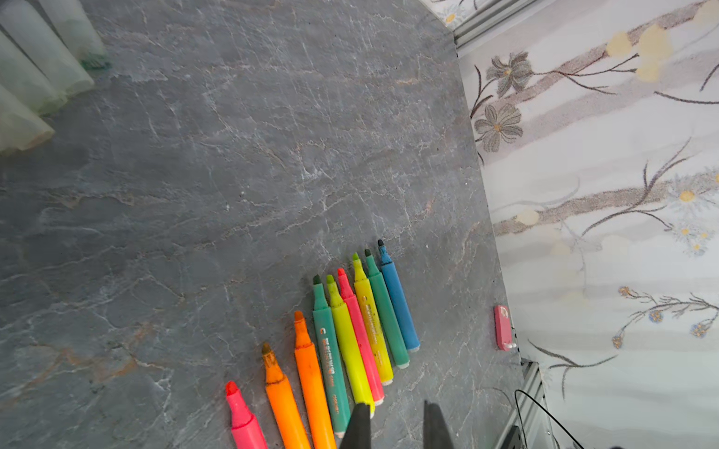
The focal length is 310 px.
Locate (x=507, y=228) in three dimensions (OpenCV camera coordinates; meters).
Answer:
(0.346, 0.010, 0.692)

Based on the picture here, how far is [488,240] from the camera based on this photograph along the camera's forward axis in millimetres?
588

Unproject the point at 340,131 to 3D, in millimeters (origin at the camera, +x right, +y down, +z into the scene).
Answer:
(-17, -90, 335)

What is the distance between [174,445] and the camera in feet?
0.596

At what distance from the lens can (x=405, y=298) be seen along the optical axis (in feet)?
1.179

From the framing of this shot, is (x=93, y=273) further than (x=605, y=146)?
No

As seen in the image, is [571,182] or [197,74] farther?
[571,182]

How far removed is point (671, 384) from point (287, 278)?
2.408 feet

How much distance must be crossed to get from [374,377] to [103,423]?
0.182 m

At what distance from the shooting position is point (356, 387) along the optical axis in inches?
10.52

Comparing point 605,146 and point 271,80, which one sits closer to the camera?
point 271,80

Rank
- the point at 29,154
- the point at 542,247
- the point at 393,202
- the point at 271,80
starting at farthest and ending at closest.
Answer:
1. the point at 542,247
2. the point at 393,202
3. the point at 271,80
4. the point at 29,154

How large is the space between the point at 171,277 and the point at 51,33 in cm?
12.3

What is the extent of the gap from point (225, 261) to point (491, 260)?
0.499 metres

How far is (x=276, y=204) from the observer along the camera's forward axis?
26.1 cm

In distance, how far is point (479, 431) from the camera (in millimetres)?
425

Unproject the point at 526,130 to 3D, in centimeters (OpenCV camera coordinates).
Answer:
(36.5, -19.1, 65.1)

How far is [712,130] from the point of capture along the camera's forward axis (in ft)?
1.501

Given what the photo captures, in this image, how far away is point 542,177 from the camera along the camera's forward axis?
636mm

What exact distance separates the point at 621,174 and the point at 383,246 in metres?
0.528

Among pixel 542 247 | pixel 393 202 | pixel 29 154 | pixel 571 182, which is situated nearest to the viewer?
pixel 29 154

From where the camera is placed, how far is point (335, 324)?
26.8 cm

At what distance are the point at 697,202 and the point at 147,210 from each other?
0.757 meters
